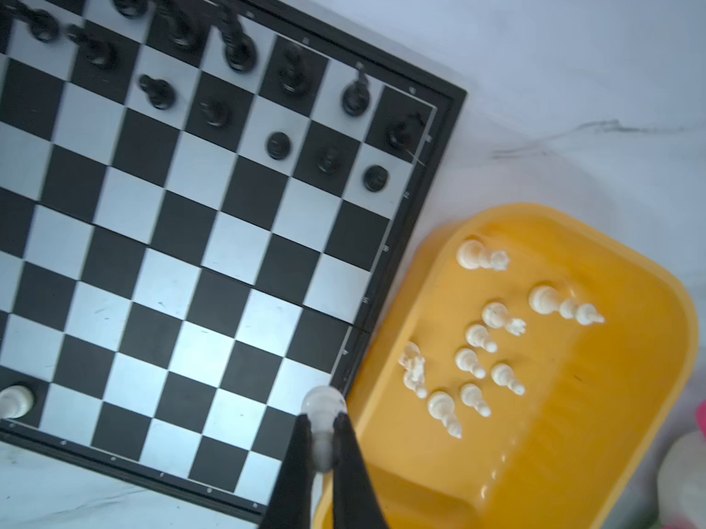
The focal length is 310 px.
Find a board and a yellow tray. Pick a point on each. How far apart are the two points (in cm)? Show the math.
Board: pixel (157, 243), depth: about 20.0 cm
Yellow tray: pixel (606, 376), depth: about 20.9 cm
Gap in the image plane: about 31.0 cm
Depth gap = 20.9 - 20.0 = 0.9 cm
Total distance = sqrt(gap in the image plane^2 + depth gap^2) = sqrt(31.0^2 + 0.9^2) = 31.0 cm
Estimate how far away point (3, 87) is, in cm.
18.5
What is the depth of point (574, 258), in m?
0.202
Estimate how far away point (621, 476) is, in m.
0.183
